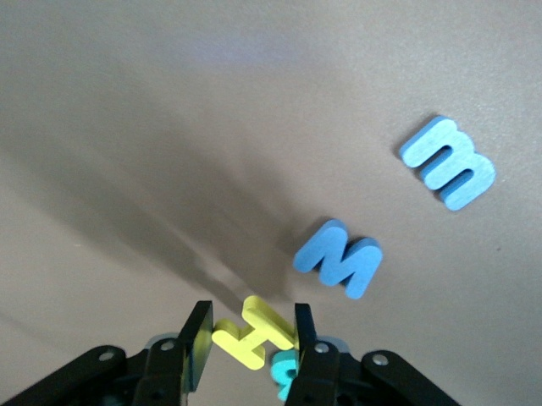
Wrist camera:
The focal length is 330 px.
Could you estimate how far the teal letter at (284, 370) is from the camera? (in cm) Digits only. 19.2
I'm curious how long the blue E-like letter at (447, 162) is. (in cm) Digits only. 3.8
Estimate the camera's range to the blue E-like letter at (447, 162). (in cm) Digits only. 13.4
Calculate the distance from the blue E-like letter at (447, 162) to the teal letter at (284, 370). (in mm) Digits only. 144
